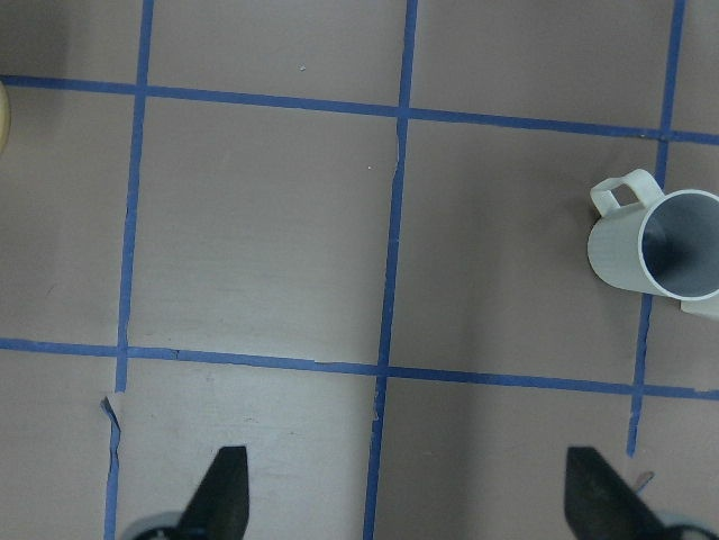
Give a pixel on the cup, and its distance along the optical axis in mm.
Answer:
(653,243), 484 mm

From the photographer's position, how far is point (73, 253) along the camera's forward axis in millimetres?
478

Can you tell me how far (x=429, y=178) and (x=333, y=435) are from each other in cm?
25.5

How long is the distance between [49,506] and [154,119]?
1.221 feet

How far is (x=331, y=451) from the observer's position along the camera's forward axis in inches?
19.16

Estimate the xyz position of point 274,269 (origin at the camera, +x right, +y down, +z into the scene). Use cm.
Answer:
(-8.1, -0.3, 48.1)

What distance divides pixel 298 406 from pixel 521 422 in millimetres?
210

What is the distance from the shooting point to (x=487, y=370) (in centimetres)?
48.7

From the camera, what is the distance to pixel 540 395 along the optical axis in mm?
488

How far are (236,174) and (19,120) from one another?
0.667 ft

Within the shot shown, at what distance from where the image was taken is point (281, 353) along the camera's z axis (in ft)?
1.586

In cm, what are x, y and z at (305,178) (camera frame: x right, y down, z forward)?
(-5.3, -8.6, 47.9)

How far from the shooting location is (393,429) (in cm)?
48.7

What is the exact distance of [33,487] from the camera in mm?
483

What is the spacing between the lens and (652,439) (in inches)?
19.32
